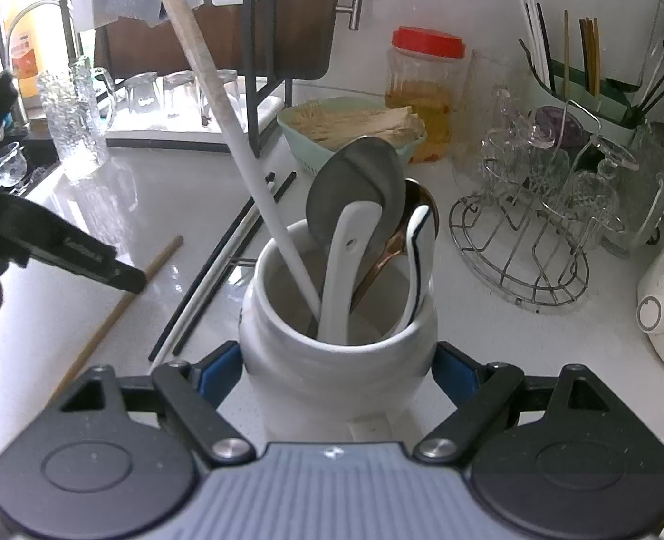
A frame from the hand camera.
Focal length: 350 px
From where this photo was taken, how far away is the white jar seen at (337,353)?
Options: 2.3 in | 3.8 in | 6.5 in
Answer: 3.8 in
From where this photo was taken, how far away is the point at (514,75)?
Options: 6.1 in | 13.0 in
Answer: 13.0 in
From where this photo was taken, how far away is the point at (308,179)?
Options: 15.1 in | 7.3 in | 31.2 in
Answer: 15.1 in
From where this photo was taken, how far away is the point at (517,523)?
Options: 3.1 in | 2.1 in | 1.4 in
Answer: 1.4 in
